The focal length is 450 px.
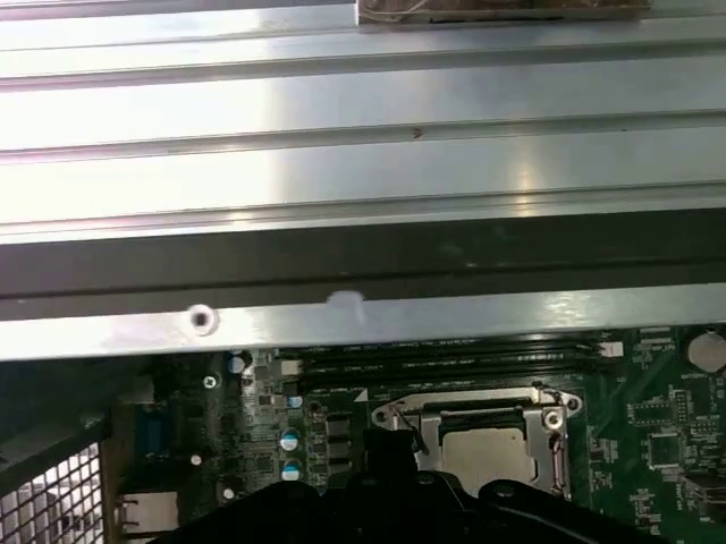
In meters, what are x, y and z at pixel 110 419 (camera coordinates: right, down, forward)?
(-0.105, 0.060, 0.188)

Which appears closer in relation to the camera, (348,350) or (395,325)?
(395,325)

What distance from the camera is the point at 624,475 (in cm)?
21.9

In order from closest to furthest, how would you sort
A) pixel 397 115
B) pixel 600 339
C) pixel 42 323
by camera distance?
1. pixel 42 323
2. pixel 600 339
3. pixel 397 115

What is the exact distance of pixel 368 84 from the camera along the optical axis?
0.237 m

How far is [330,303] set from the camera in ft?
0.232

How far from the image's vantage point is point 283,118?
0.230m

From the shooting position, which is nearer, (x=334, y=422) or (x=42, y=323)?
(x=42, y=323)

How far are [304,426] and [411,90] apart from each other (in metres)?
0.181

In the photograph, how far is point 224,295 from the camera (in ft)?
0.232

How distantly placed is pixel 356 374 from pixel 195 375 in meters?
0.078

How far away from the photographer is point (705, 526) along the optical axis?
21.9 centimetres

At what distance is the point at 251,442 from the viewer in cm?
21.7

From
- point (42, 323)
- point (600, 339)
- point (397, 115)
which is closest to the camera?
point (42, 323)

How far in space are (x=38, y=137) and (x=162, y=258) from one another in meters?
0.210

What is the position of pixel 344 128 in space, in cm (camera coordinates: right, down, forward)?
(-0.8, -7.6, 23.1)

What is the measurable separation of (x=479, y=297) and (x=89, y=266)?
6.1 centimetres

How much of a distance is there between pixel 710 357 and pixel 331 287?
0.229 meters

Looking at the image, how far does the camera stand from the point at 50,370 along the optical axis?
0.117 metres

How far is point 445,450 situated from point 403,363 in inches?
1.77

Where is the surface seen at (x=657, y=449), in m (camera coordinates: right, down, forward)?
(0.147, 0.085, 0.219)

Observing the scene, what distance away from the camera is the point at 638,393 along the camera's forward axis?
22.0 centimetres
